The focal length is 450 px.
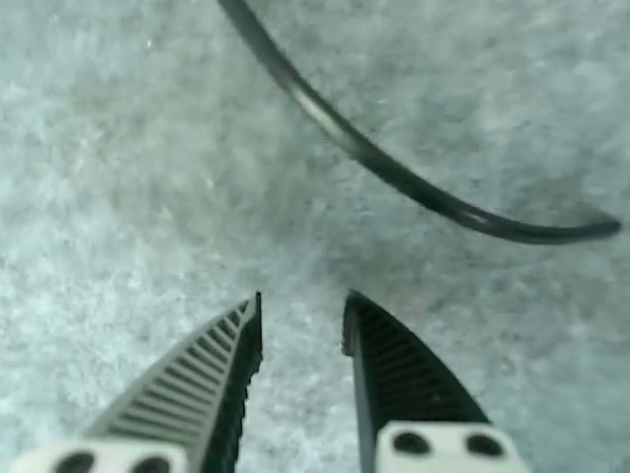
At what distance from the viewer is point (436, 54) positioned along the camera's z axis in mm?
99

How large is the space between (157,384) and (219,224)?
0.04m

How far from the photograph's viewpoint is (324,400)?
0.449 feet

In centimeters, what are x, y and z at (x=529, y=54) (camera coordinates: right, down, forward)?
(4.9, -3.9, 9.8)

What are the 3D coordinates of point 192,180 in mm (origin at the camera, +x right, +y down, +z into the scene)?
(-29, -13, 113)

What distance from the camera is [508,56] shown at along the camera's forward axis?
9.8cm

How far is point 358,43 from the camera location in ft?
0.33

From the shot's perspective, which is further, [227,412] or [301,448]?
[301,448]

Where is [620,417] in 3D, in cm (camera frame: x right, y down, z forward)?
(9.4, 5.5, 13.3)

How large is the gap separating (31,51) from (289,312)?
9.0 cm

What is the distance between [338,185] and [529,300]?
6.0cm

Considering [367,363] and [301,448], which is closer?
[367,363]

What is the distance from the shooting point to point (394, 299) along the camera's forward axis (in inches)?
4.82

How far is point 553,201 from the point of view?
0.11 m

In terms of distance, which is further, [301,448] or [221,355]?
[301,448]

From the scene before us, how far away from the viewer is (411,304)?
0.12 metres

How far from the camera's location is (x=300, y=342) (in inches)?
5.10

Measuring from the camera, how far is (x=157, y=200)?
116 millimetres

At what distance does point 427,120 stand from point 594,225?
1.96 inches

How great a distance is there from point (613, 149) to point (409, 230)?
50mm

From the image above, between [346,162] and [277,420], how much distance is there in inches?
3.31
